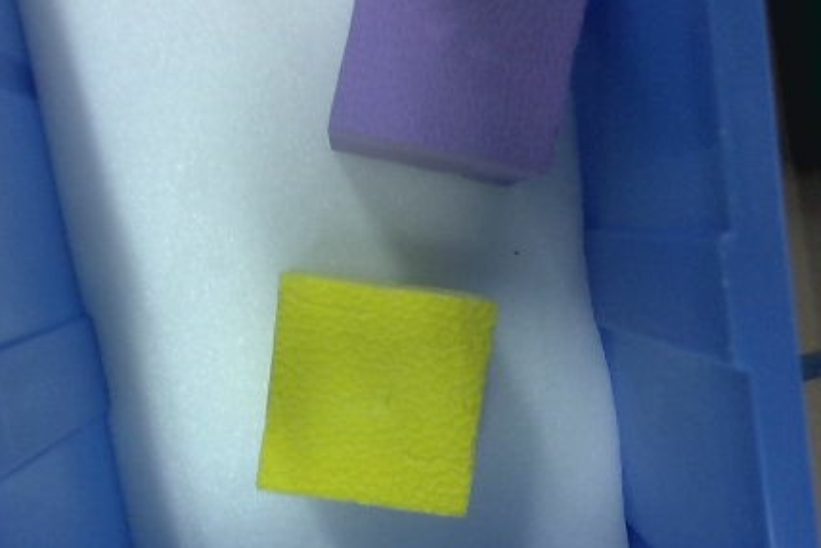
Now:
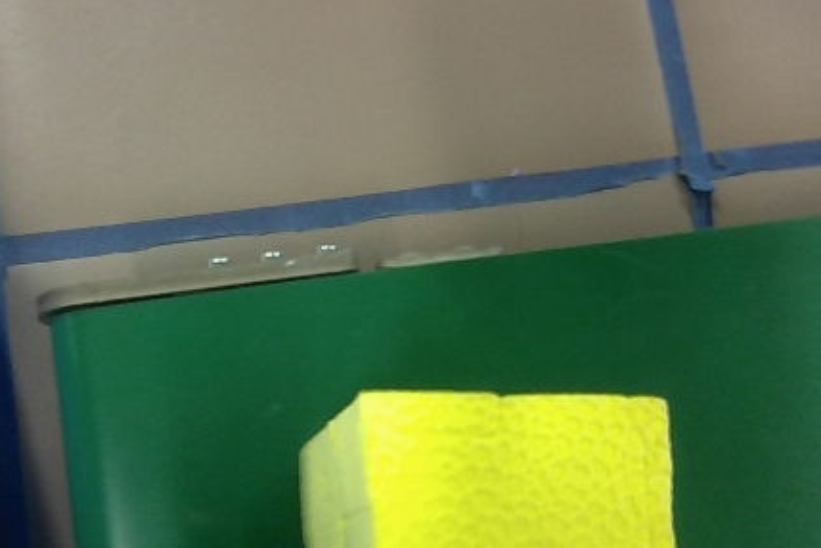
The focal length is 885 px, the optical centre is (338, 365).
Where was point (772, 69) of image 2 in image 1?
out of view
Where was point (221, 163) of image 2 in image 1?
out of view
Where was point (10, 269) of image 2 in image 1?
out of view
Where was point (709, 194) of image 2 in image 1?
out of view
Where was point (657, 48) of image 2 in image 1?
out of view
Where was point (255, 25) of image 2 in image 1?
out of view
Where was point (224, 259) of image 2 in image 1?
out of view
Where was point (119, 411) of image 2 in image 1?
out of view
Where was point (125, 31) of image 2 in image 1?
out of view
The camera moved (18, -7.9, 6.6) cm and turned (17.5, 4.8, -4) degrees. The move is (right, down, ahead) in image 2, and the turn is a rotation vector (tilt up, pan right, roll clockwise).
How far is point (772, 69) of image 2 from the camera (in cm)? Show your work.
In image 1: out of view, so can't triangulate
Depth ≈ 32.0 cm
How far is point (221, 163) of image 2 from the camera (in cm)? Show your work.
In image 1: out of view, so can't triangulate
Depth ≈ 30.2 cm
